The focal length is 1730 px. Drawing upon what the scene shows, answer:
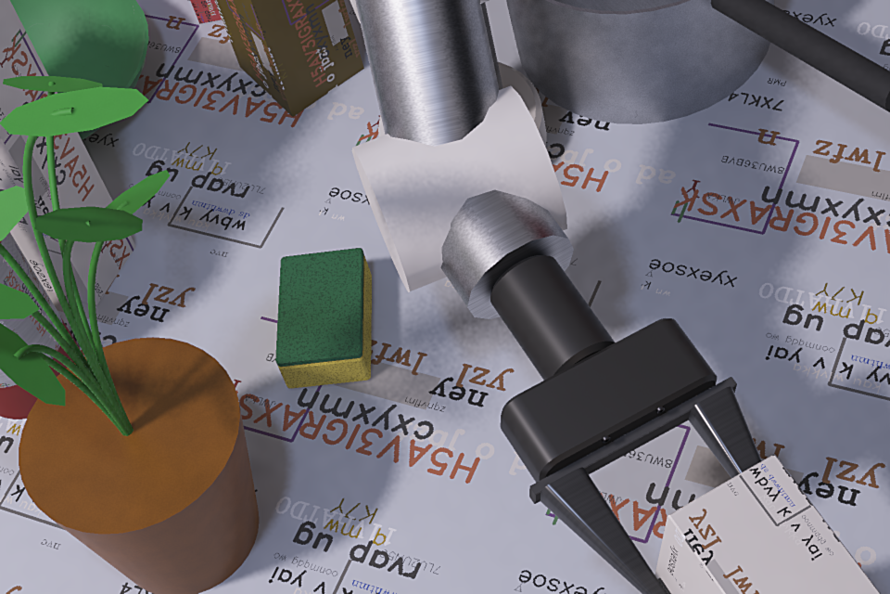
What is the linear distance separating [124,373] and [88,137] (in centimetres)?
35.0

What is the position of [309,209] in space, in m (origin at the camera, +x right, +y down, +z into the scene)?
(-0.099, -0.064, 1.260)

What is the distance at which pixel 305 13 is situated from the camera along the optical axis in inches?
49.54

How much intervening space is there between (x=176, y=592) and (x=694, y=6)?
51.4 cm

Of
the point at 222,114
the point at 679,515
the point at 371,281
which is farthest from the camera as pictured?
the point at 222,114

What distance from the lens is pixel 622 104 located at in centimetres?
123.8

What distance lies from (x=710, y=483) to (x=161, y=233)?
0.452m

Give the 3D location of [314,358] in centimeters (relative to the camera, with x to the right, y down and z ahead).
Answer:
(-8.6, 4.1, 113.9)

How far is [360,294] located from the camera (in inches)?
45.79

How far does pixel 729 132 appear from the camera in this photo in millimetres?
1235

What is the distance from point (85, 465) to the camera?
3.318 ft

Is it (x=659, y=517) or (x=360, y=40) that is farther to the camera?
(x=360, y=40)

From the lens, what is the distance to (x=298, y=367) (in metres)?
1.146

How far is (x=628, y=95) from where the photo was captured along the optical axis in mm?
1229

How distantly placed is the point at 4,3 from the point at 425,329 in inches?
13.69

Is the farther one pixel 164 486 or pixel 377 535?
pixel 377 535

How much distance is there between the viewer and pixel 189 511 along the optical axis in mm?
990
